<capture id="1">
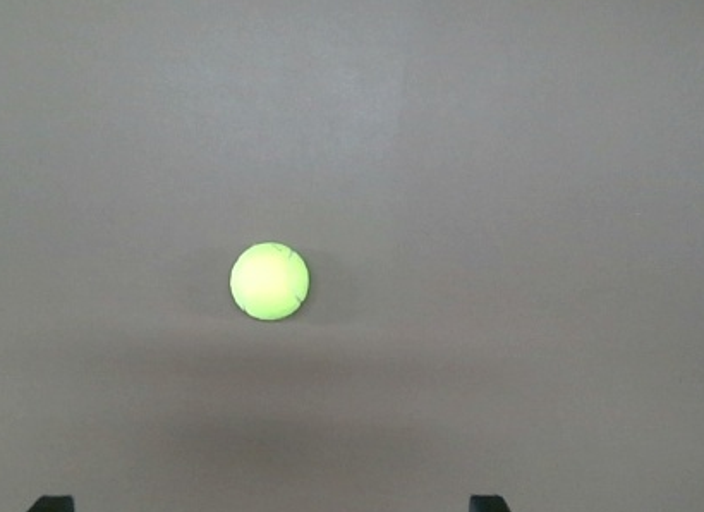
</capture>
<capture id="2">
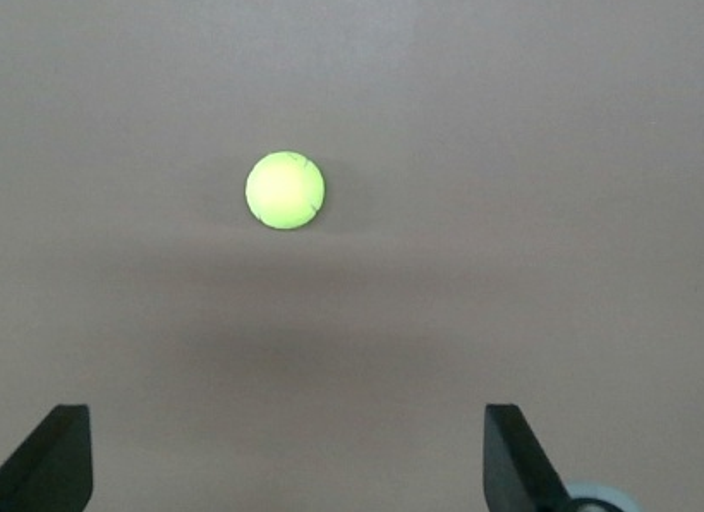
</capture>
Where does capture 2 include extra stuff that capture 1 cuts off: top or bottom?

Bottom.

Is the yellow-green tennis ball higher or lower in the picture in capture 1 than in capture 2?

Lower.

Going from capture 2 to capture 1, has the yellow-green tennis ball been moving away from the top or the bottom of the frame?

The top.

